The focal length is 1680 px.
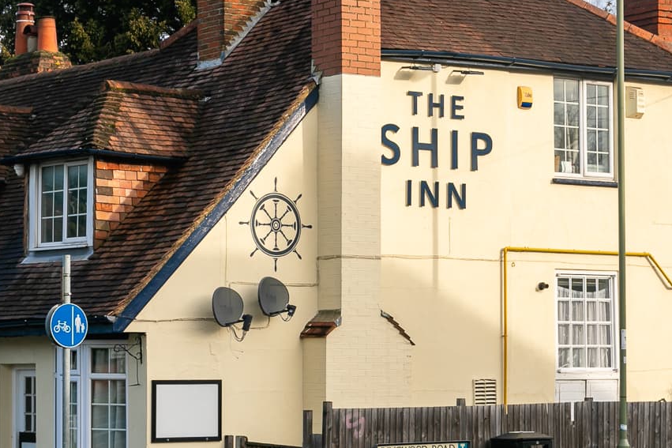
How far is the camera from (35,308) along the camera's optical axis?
73.8ft

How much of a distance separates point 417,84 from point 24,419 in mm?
7331

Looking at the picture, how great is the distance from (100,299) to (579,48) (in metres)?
8.97

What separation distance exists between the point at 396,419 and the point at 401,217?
344cm

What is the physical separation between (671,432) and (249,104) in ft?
24.7

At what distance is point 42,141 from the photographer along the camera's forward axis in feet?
77.7

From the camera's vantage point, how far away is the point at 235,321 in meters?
22.0

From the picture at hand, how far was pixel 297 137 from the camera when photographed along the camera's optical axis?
23064 mm

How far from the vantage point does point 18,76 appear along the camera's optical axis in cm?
3375

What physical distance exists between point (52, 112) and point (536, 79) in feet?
27.3

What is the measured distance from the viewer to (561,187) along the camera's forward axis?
2562 centimetres

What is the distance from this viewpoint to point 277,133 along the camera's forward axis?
22.8m

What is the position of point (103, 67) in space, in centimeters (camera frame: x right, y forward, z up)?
(-410, 2928, 275)

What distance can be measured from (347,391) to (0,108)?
28.8ft

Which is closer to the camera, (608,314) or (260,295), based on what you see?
(260,295)

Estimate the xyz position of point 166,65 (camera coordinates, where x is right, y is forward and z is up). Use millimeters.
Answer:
(-2786, 27339, 2601)

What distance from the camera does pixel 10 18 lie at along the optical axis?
4202cm

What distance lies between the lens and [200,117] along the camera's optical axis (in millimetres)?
24713

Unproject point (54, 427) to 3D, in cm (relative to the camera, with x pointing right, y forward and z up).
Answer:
(-381, 2282, -274)
